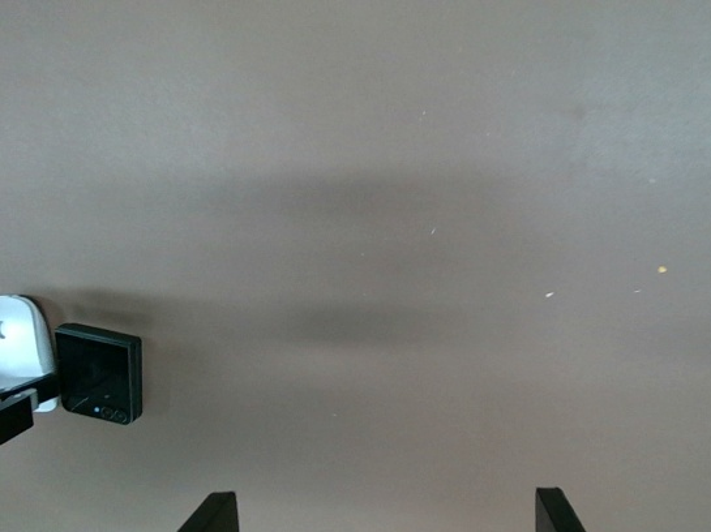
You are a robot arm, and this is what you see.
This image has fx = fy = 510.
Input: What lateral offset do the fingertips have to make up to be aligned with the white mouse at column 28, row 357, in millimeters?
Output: left: 333 millimeters
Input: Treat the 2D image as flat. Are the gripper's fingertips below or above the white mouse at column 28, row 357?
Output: below
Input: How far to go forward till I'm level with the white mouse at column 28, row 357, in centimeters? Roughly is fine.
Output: approximately 28 centimeters
